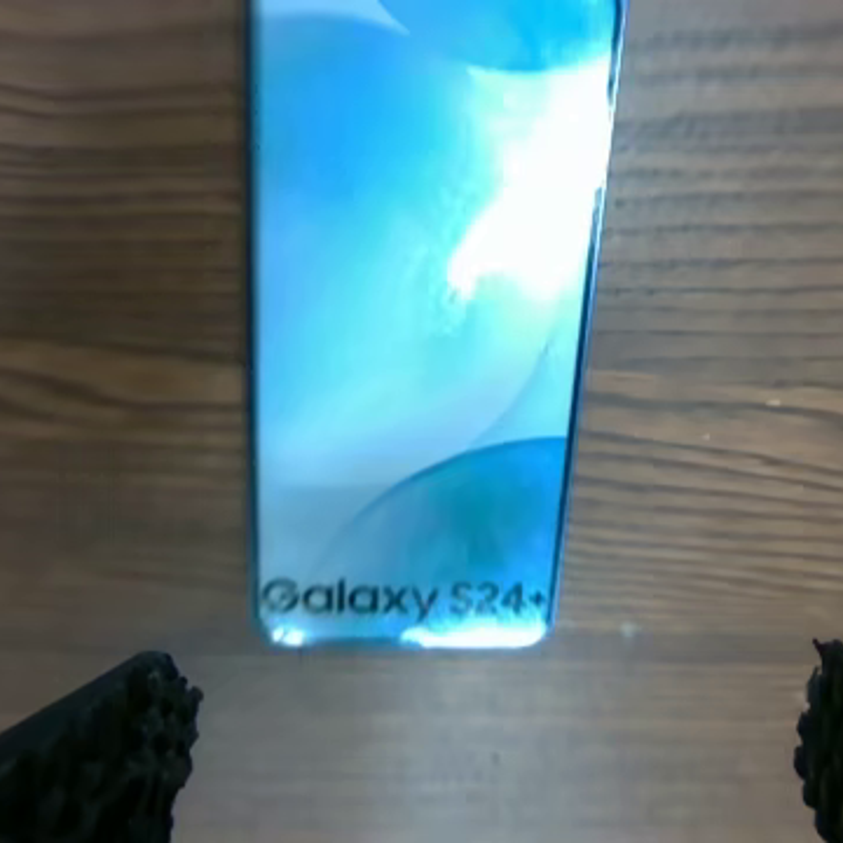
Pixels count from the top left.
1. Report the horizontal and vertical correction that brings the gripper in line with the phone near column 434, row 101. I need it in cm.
left: 1.4 and up: 6.3
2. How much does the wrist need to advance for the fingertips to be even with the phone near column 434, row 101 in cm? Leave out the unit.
9.8
